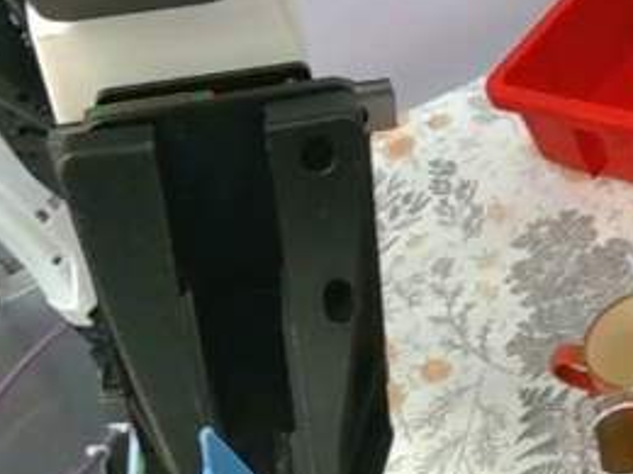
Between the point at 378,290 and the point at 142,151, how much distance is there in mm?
61

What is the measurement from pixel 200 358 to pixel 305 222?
0.123 ft

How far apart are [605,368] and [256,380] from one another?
0.963ft

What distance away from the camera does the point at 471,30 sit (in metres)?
0.91

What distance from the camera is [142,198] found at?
22.8cm

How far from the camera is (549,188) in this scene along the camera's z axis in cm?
74.7

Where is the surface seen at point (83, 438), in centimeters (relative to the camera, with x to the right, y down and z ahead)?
(-17.8, 15.6, 79.8)

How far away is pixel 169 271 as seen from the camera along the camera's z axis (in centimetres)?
23.0

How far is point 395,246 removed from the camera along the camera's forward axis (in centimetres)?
78.4

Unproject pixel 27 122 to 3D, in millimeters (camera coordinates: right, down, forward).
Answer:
(-101, -39, 380)

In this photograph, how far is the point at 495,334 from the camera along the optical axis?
67.3cm

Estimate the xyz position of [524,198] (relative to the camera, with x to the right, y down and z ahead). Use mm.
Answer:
(148, -26, 754)

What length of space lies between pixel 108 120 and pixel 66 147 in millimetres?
12

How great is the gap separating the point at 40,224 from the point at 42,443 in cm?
25.4

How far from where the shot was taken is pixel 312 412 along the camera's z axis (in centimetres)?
22.7

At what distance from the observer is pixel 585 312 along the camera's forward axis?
2.135 feet

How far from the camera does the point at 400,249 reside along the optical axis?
77.9 centimetres
